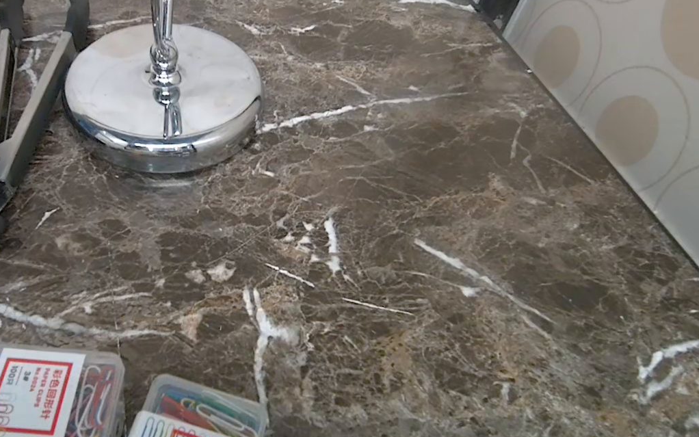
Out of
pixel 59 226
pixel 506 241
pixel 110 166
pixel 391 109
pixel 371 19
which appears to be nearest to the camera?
pixel 59 226

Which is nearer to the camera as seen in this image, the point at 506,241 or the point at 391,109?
the point at 506,241

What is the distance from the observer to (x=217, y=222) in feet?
0.897

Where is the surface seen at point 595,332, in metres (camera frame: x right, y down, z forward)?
(0.133, 0.062, 0.297)

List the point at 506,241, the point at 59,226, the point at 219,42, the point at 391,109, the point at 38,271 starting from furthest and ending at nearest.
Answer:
the point at 391,109 > the point at 219,42 > the point at 506,241 > the point at 59,226 > the point at 38,271

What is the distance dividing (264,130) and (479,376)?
205mm

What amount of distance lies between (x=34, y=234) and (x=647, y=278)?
0.376 m

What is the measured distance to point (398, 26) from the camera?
0.481 metres

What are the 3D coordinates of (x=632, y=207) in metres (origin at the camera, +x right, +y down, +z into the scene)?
(0.191, -0.005, 0.381)

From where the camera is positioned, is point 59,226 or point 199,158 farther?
point 199,158

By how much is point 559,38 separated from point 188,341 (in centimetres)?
49.8

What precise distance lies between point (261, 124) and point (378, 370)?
187mm

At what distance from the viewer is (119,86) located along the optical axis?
295 millimetres

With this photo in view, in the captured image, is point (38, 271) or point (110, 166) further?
point (110, 166)

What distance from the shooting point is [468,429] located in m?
0.237

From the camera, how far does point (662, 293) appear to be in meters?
0.332

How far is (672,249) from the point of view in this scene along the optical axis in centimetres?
36.2

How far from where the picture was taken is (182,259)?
0.250 m

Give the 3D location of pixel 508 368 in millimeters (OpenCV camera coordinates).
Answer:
(80, 75, 266)

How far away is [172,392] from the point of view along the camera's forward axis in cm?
18.1

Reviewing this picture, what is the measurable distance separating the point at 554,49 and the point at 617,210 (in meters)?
0.247

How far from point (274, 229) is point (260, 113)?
108 mm

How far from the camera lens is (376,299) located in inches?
10.63
